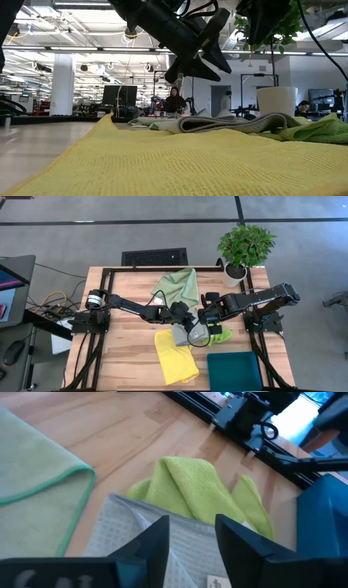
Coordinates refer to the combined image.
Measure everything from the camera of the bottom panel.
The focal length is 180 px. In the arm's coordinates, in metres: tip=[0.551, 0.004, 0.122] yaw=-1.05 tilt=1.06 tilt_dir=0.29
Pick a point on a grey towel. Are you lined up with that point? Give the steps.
Grey towel: pixel (120, 531)
Spot straight below the gripper: (146, 569)
Offset right in the picture: about -0.036 m
Offset up in the picture: about 0.029 m
Picture right, in the arm's axes = (cos(yaw), sin(yaw)) = (cos(-1.05), sin(-1.05)) = (0.498, -0.867)
Picture up, in the arm's axes = (-sin(yaw), cos(yaw)) = (0.867, 0.498)
Move = offset right * picture right + offset up * picture up = -0.036 * (0.498, -0.867) + 0.029 * (0.867, 0.498) = (0.007, 0.046) m
New position = tip + move = (0.551, 0.004) + (0.007, 0.046) = (0.558, 0.050) m
Length of the move = sqrt(0.007^2 + 0.046^2) = 0.047 m
Lined up (within 0.02 m)? 0.047 >= 0.02, so no
